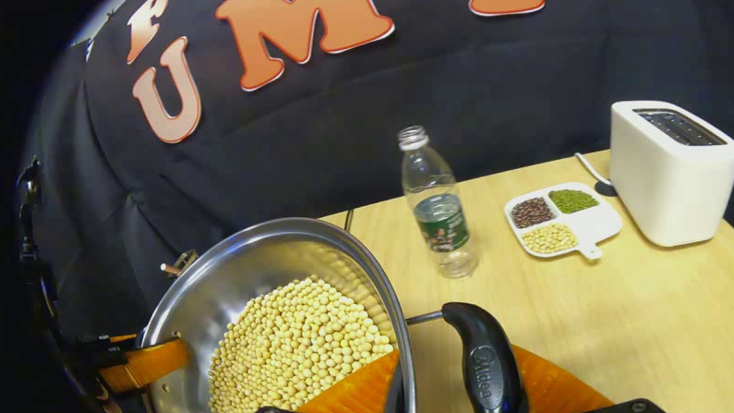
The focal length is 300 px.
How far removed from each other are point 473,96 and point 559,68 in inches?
8.17

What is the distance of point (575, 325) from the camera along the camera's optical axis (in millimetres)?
236

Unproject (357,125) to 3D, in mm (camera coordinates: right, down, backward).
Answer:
(-26, -193, -611)

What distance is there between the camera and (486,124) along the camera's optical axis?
584 mm

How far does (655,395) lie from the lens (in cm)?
11.4

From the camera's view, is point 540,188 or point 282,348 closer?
point 282,348

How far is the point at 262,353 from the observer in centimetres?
21.4

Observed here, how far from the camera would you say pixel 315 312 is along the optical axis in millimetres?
221

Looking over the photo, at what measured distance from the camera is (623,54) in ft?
1.282

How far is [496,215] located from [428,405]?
0.349 m

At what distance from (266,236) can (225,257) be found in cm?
5.6

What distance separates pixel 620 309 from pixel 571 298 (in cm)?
6.5

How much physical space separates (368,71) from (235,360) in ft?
1.890

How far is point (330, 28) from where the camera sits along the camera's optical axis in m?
0.482

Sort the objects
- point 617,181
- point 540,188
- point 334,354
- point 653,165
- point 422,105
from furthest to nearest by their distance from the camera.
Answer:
point 422,105
point 540,188
point 617,181
point 653,165
point 334,354

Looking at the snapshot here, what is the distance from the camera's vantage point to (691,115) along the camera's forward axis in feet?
0.711

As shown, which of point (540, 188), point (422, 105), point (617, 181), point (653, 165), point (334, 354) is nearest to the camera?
point (334, 354)

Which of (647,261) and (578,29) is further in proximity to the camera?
(578,29)

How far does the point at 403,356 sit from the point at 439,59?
1.959ft

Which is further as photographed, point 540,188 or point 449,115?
point 449,115

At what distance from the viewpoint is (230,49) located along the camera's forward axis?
1.674ft

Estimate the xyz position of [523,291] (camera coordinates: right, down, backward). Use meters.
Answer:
(0.187, 0.120, -0.312)

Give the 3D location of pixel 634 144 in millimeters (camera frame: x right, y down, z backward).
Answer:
(342, -102, -265)
